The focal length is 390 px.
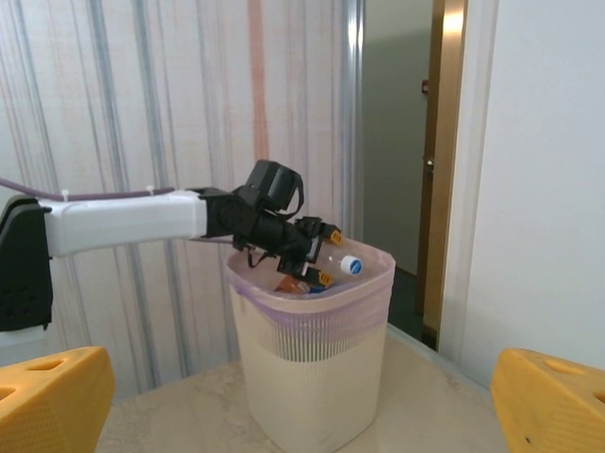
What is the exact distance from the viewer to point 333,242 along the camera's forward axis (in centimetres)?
67.8

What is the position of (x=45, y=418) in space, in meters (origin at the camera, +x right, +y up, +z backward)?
(-0.048, -0.036, -0.072)

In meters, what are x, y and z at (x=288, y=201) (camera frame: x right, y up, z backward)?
(-0.021, 0.037, -0.587)

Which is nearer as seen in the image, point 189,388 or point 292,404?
point 292,404

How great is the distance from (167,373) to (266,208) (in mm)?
540

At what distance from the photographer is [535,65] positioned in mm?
666

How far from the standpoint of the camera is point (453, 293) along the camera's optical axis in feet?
2.99

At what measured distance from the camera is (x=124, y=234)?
445 millimetres

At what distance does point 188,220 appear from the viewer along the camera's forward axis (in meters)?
0.49

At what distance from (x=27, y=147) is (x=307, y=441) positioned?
0.67 metres

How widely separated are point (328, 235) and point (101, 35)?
0.52 meters

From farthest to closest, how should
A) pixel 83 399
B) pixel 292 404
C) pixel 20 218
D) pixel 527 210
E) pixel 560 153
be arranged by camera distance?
pixel 527 210 → pixel 560 153 → pixel 292 404 → pixel 20 218 → pixel 83 399

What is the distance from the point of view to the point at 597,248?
0.64 meters

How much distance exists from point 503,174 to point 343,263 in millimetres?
369

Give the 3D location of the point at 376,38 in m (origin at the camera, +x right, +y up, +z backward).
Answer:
(0.509, 1.300, -2.696)

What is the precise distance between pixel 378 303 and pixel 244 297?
0.20 m

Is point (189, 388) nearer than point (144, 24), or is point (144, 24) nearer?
point (144, 24)

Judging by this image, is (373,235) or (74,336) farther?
(373,235)

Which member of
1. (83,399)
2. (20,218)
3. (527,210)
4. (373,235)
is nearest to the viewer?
(83,399)

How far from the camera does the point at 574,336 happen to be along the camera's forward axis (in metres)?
0.69

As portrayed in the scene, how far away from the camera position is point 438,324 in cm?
97.1

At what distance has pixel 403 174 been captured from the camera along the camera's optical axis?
2.75 m

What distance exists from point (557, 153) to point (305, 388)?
1.862 feet
